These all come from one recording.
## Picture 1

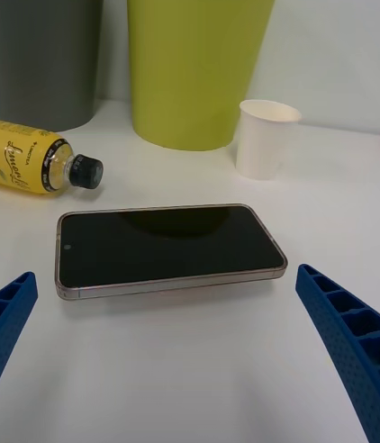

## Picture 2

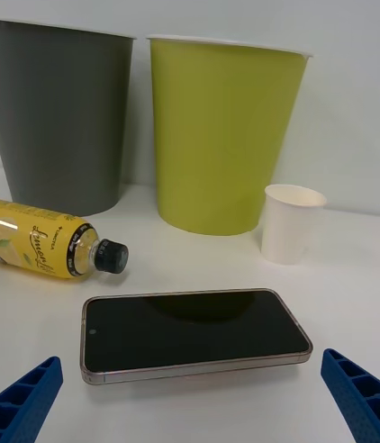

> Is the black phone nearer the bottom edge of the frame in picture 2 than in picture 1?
Yes.
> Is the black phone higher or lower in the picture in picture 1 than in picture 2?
Higher.
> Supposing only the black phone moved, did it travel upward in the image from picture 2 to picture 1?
Yes.
